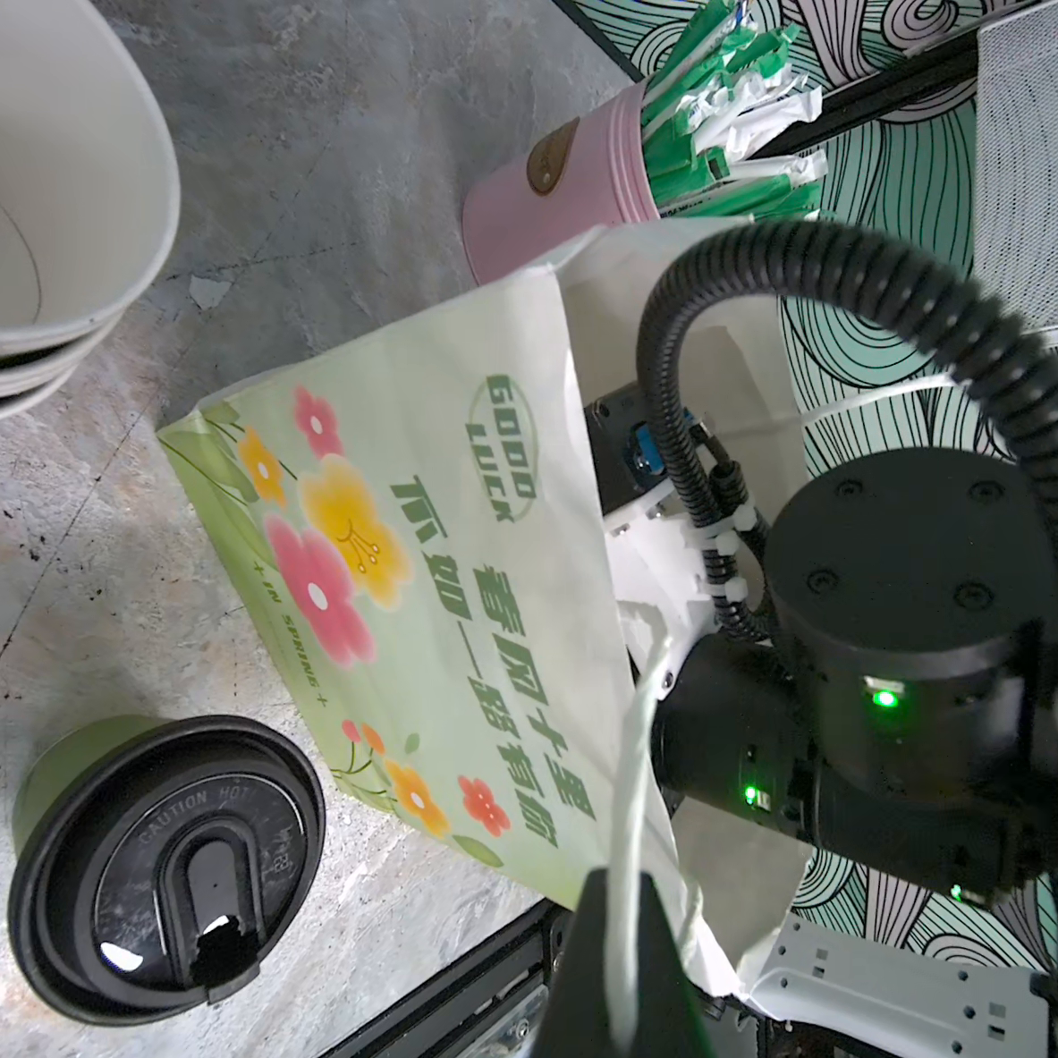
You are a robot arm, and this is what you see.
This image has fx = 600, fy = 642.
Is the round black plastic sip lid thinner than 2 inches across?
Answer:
no
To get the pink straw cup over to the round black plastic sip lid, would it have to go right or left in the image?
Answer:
left
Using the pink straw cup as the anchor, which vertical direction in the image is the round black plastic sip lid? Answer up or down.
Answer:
down
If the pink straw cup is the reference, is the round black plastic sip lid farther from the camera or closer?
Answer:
closer
